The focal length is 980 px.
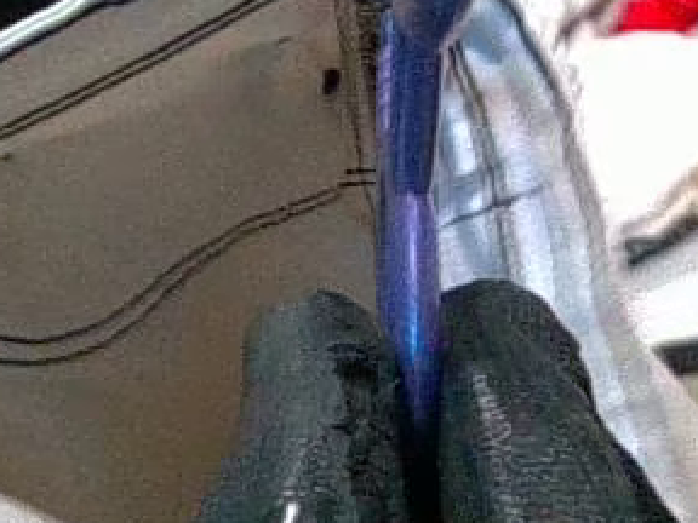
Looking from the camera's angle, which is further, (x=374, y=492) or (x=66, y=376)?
(x=66, y=376)

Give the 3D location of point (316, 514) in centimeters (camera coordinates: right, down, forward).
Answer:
(-0.2, 1.6, 6.2)

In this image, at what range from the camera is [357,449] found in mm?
68

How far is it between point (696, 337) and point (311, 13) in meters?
0.21

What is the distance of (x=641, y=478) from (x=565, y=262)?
0.09 metres

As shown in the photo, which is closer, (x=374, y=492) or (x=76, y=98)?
(x=374, y=492)

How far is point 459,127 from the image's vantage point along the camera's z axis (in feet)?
0.50

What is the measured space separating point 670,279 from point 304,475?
0.34 m

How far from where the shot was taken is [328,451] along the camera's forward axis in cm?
6.7

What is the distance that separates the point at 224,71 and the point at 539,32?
7.5cm

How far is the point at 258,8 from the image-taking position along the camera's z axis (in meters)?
0.18

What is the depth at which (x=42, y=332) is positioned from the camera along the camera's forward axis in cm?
23.0

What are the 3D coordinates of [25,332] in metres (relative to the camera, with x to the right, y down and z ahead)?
(-0.075, 0.017, 0.225)

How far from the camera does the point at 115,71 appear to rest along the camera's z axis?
0.608ft

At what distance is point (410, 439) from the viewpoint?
0.07 meters

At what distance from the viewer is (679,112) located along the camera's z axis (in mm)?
402

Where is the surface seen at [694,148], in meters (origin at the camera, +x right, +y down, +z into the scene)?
(0.138, -0.045, 0.390)

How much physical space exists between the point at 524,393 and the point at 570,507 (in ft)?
0.04

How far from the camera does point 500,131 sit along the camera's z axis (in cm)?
15.2
